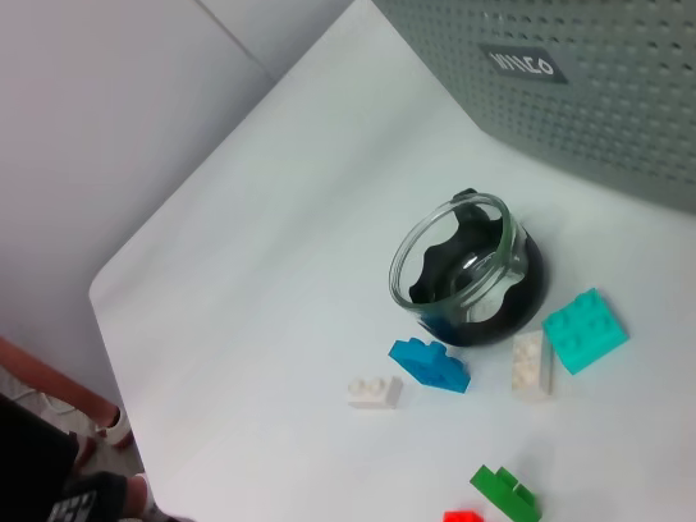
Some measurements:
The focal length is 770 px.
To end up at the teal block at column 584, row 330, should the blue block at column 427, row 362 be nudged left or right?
right
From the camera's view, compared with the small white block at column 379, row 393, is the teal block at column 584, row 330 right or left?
right
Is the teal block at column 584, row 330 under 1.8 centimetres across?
no
